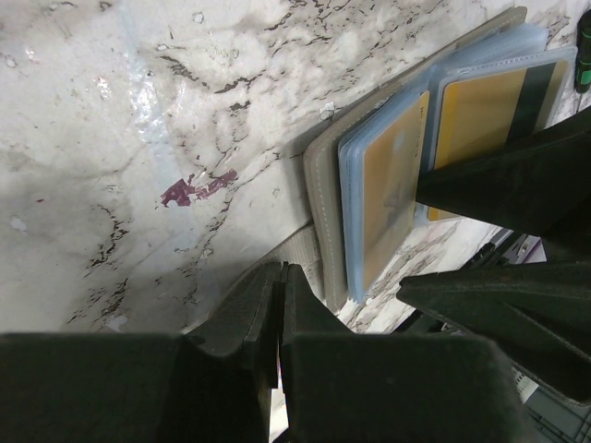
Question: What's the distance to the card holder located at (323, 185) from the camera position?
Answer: 0.133 metres

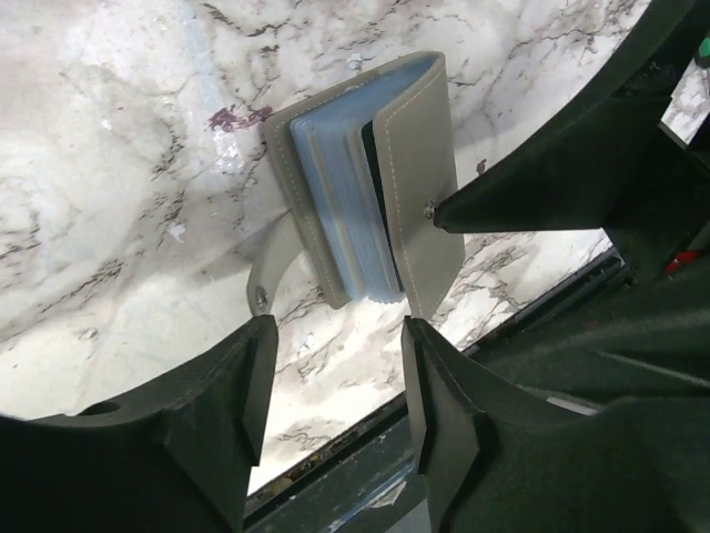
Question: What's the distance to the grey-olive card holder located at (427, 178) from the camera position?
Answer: 0.181 metres

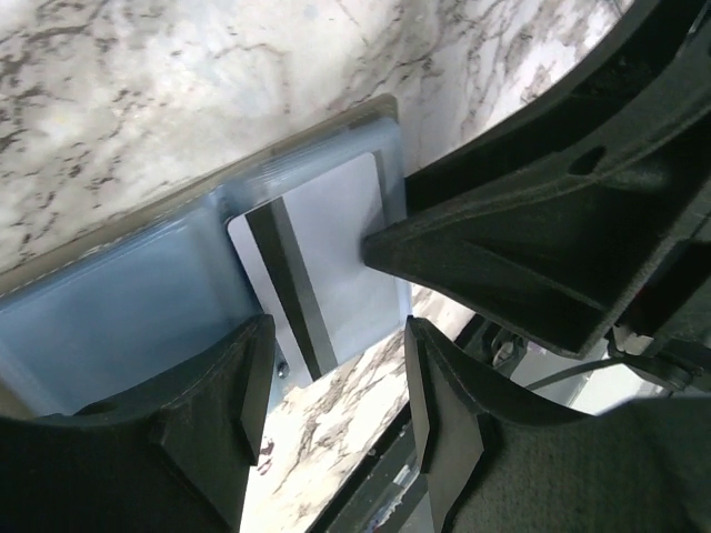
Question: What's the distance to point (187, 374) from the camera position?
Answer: 0.092 metres

